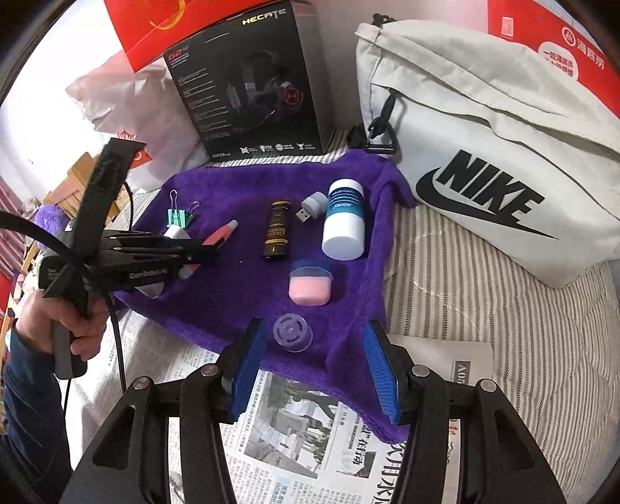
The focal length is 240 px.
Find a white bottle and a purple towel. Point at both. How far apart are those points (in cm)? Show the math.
White bottle: pixel (343, 230), depth ≈ 18.8 cm
Purple towel: pixel (209, 308), depth ≈ 21.1 cm
Gap in the image plane ≈ 14.3 cm
Depth gap = 21.1 − 18.8 = 2.3 cm
Distance = √(gap in the image plane² + depth gap²) = √(14.3² + 2.3²) = 14.5 cm
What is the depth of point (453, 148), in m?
0.152
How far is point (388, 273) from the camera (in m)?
0.204
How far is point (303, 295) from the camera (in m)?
0.185
